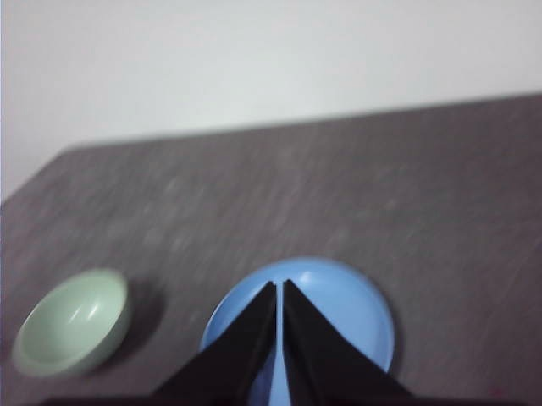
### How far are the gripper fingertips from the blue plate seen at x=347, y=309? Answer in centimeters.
32.7 cm

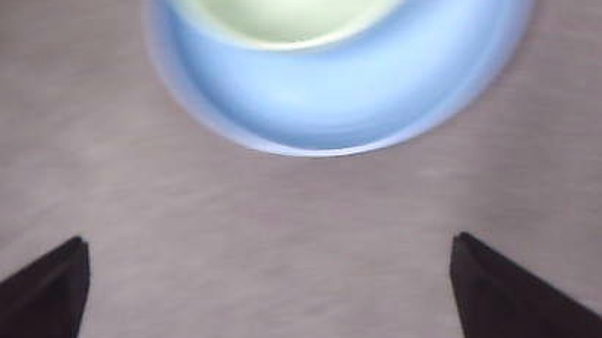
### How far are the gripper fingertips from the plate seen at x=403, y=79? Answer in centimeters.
25.0 cm

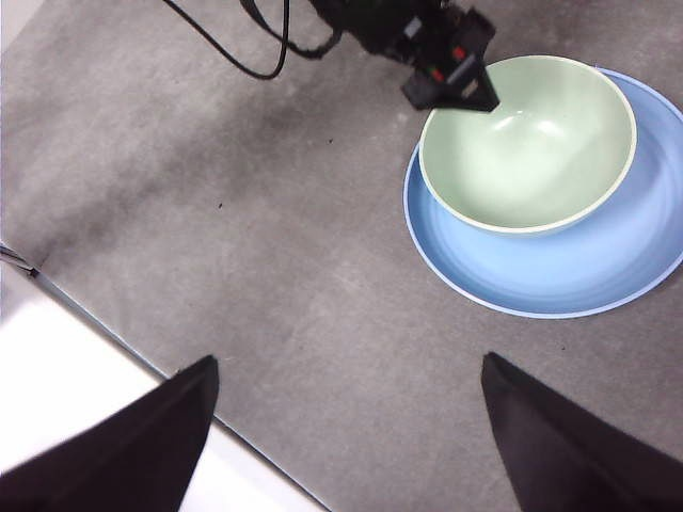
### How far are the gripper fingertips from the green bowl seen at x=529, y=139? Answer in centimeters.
32.6 cm

